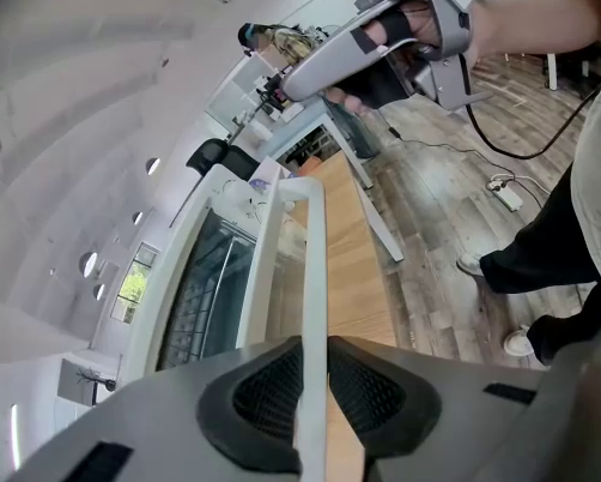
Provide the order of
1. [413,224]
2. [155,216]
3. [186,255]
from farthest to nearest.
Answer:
[155,216], [413,224], [186,255]

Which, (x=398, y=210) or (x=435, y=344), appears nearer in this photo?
(x=435, y=344)

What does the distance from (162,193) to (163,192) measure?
6.0 cm

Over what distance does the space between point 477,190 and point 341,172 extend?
1.041 metres

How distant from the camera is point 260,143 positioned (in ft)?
5.795

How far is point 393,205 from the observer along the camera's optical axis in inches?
48.52

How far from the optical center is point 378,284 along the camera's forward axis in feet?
0.903

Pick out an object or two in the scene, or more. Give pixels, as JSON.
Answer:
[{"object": "door handle", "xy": [315, 290]}]

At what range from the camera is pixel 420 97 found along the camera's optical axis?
1.602 m

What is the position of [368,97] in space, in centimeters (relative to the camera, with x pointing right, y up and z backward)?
(6.4, 14.3, -14.6)

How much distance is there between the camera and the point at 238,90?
4246 millimetres

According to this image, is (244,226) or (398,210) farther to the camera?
(398,210)

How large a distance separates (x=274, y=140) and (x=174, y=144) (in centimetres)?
507.9

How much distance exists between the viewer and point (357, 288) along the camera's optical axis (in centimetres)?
29.9

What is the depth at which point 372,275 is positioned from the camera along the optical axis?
0.955ft

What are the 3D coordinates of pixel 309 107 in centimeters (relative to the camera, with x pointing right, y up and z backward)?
(6.0, 111.7, -132.2)

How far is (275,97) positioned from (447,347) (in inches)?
138.58

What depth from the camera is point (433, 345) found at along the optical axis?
670 millimetres
